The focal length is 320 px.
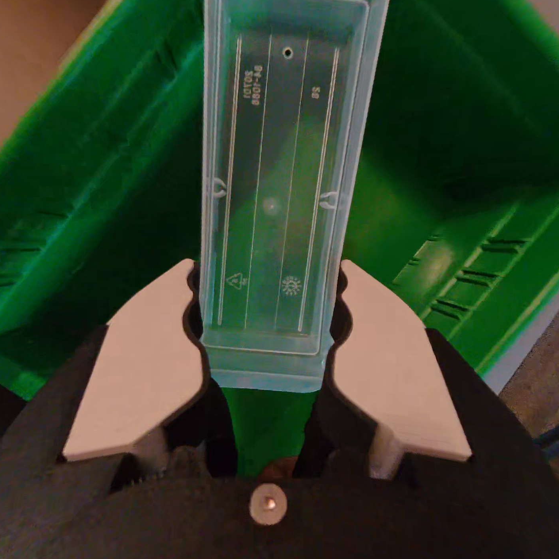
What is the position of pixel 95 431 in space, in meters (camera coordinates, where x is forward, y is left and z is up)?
(0.062, 0.037, -0.030)

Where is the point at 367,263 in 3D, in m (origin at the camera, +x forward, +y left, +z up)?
(0.243, -0.066, 0.012)

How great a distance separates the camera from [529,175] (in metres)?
0.193

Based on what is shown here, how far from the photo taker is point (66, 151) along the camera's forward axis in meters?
0.136

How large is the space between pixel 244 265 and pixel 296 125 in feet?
0.183

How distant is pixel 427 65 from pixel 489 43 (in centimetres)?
3.1

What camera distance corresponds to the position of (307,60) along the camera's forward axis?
0.371 ft

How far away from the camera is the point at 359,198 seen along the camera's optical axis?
9.22 inches

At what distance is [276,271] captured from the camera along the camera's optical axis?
13.0cm

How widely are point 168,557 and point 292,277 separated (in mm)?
98

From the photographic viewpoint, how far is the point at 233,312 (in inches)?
5.29

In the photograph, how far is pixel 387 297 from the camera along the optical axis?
10.5cm

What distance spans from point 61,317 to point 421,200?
27.2cm

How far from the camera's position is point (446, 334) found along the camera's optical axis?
0.178 meters

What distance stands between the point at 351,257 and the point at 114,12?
0.612 ft

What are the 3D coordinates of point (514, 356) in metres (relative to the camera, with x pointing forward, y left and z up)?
(0.271, -0.194, -0.064)

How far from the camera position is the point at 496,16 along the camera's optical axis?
0.139 meters

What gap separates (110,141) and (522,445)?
0.190 meters
